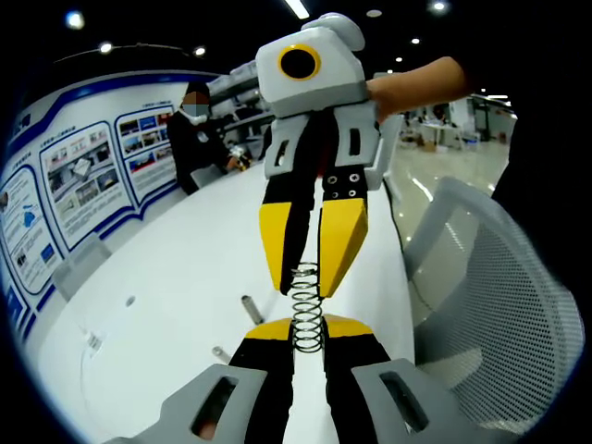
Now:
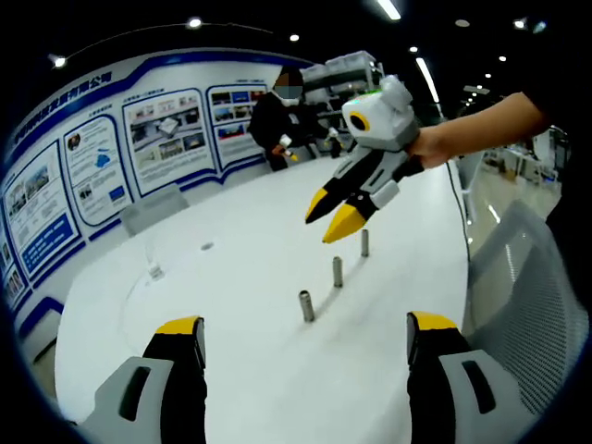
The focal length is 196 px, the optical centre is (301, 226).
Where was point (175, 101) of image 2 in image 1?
[86, 138]
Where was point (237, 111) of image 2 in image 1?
[145, 139]
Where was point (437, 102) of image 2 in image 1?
hidden
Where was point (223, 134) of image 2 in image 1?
[134, 166]
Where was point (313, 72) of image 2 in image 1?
[218, 84]
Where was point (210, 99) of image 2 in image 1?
[118, 130]
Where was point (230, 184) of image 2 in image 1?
[150, 218]
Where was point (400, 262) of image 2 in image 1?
hidden
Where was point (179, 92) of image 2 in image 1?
[90, 127]
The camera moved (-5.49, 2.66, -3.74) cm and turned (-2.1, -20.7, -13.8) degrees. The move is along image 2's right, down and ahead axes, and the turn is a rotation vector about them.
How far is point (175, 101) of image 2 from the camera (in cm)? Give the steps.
In image 1: (86, 138)
Lens distortion: too large to triangulate
Estimated depth ≈ 148.3 cm
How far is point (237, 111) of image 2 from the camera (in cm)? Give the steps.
In image 1: (145, 139)
Lens distortion: too large to triangulate
Estimated depth ≈ 209.9 cm
